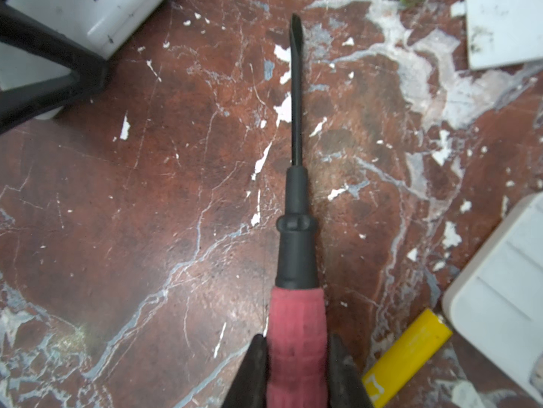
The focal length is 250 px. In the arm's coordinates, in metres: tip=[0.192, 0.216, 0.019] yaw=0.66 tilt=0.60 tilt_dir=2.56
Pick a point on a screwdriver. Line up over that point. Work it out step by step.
Screwdriver: at (296, 393)
Spot straight below the gripper: (290, 346)
Gap right in the picture ≈ 0.006 m
Gap up in the picture ≈ -0.004 m
Picture right, in the arm's axes = (cos(yaw), sin(yaw)) = (cos(0.66), sin(0.66)) = (0.790, 0.613)
Picture up, in the arm's axes = (-sin(yaw), cos(yaw)) = (-0.613, 0.790)
Move = gap right × picture right + gap up × picture up = 0.006 × (0.790, 0.613) + (-0.004) × (-0.613, 0.790) = (0.007, 0.001) m
Goal = tip + move = (0.192, 0.216) + (0.007, 0.001) = (0.199, 0.217) m
Length of the move = √(0.007² + 0.001²) = 0.007 m
Lined up before the move (within 0.02 m)? 0.007 < 0.02, so yes
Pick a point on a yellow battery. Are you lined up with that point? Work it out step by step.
Yellow battery: at (424, 337)
Spot straight below the gripper: (290, 346)
Gap right in the picture ≈ 0.047 m
Gap up in the picture ≈ 0.005 m
Picture right, in the arm's axes = (cos(yaw), sin(yaw)) = (cos(0.66), sin(0.66)) = (0.790, 0.613)
Picture up, in the arm's axes = (-sin(yaw), cos(yaw)) = (-0.613, 0.790)
Move = gap right × picture right + gap up × picture up = 0.047 × (0.790, 0.613) + 0.005 × (-0.613, 0.790) = (0.034, 0.033) m
Goal = tip + move = (0.192, 0.216) + (0.034, 0.033) = (0.226, 0.249) m
Length of the move = √(0.034² + 0.033²) = 0.047 m
Lined up (within 0.02 m)? 0.047 ≥ 0.02, so no
